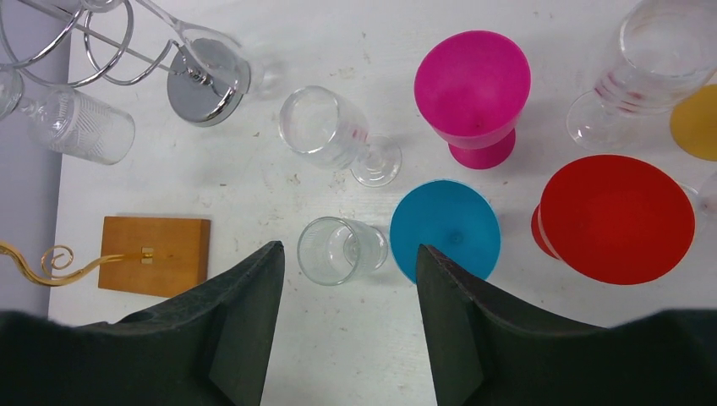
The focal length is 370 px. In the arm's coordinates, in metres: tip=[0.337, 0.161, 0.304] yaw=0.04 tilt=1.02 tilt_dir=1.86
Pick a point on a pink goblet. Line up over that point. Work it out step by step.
Pink goblet: at (471, 85)
Spot straight below the gripper: (447, 241)
Error right in the image ≈ 0.041 m
Error up in the image ≈ 0.123 m
Image right, in the arm's axes = (cos(yaw), sin(yaw)) = (cos(0.04), sin(0.04)) = (0.999, 0.040)
Image up, in the arm's axes = (-sin(yaw), cos(yaw)) = (-0.040, 0.999)
Move = error right × image right + error up × image up = 0.041 × (0.999, 0.040) + 0.123 × (-0.040, 0.999) = (0.036, 0.125) m
New position = tip + move = (0.337, 0.161) + (0.036, 0.125) = (0.373, 0.286) m
Length of the move = √(0.036² + 0.125²) = 0.130 m
Lined up to begin with (within 0.02 m)? 0.130 ≥ 0.02, so no
